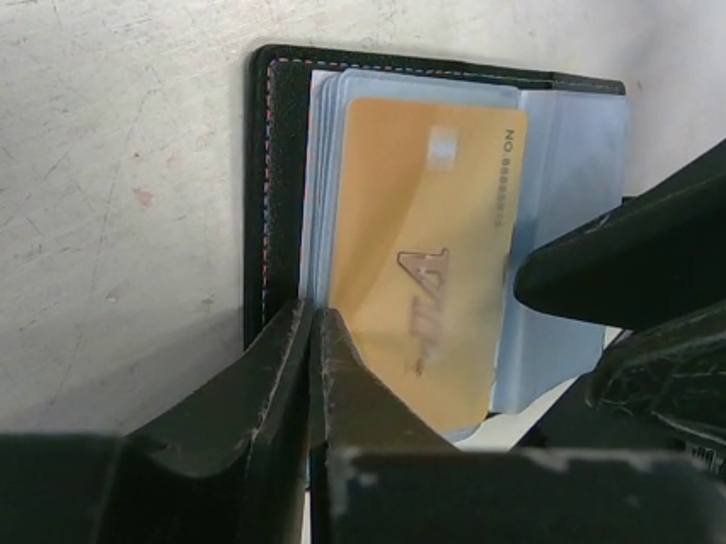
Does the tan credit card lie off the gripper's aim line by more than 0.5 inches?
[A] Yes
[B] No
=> [A]
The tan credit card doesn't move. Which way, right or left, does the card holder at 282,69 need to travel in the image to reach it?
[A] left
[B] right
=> [B]
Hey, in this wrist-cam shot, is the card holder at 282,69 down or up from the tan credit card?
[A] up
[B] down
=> [A]
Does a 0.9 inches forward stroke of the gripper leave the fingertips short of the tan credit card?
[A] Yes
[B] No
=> [A]
